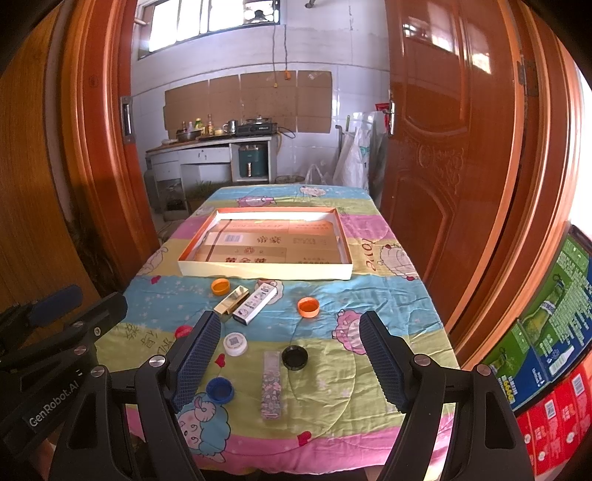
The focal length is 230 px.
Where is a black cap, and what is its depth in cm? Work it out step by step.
Location: (294, 357)
Edge pixels: (281, 358), (308, 358)
Size in pixels = 308 - 281 = 27 px
Physical size ≈ 3.0 cm
Distance = focal length × physical size / size in pixels = 230 × 3.0 / 27 = 25.6 cm
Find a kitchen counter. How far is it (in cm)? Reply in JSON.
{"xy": [207, 148], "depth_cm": 166.4}
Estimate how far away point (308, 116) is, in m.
1.935
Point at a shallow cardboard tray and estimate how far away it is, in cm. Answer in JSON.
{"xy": [265, 269], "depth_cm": 36.3}
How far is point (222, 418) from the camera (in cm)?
18.6
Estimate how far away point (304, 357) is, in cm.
24.3
